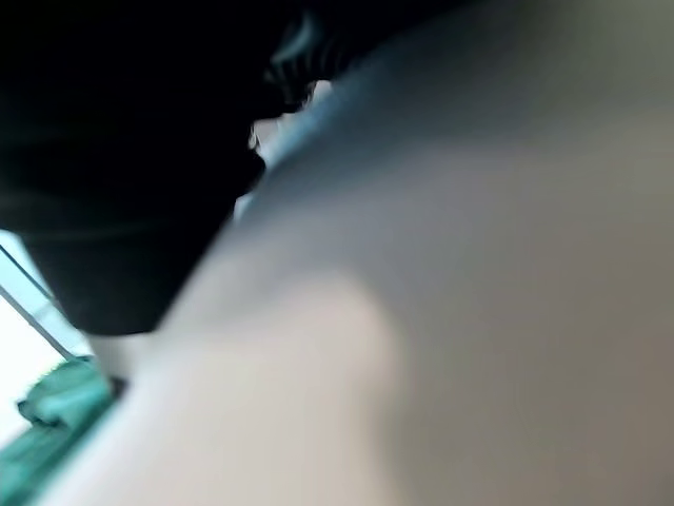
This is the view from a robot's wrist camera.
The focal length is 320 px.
How far does the surface at x=570, y=365 lie from the point of view of this shot? Reply in plain English.
2.8 inches.

How far back from the lens is the surface at x=363, y=218? Reply in plain English.
The camera is 4.1 inches from the surface at x=363, y=218.

how about the surface at x=512, y=415, is it farther than 5 inches from the camera
No

Camera distance of the surface at x=619, y=409? Reply in plain English.
It's 2.6 inches away.

From where this photo was taken, how far away is the surface at x=319, y=484? Reply in plain English.
Roughly 3.0 inches.

Camera distance of the surface at x=303, y=452? Reply in plain English.
Its depth is about 3.2 inches.

Along the viewing direction, how far away is the surface at x=429, y=393? Reply in plain English.
It's roughly 3.1 inches from the lens.

How long would a straight line from the surface at x=570, y=365 to the surface at x=512, y=415 be? Reply in plain English.
About 0.7 inches apart.

